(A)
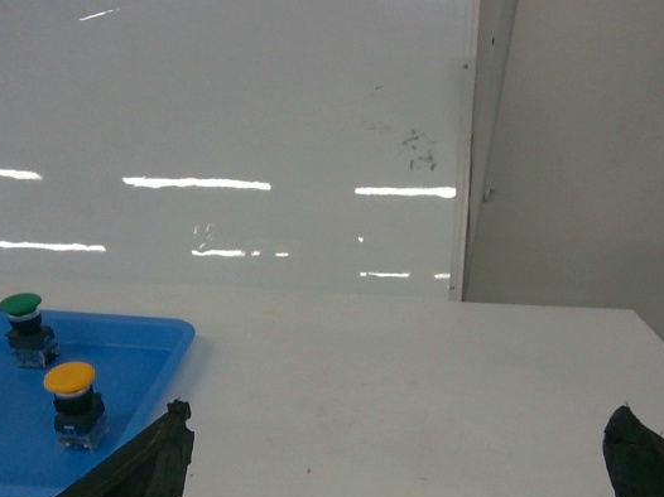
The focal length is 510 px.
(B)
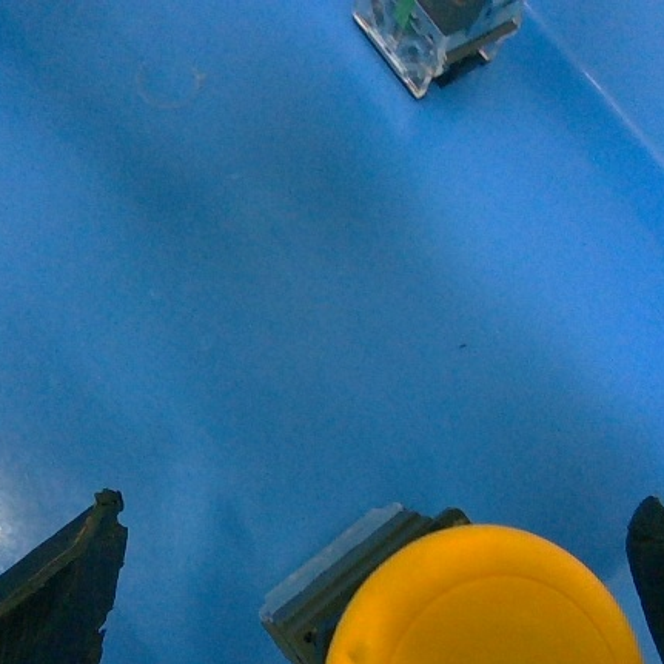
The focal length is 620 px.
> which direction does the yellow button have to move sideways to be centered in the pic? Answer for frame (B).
left
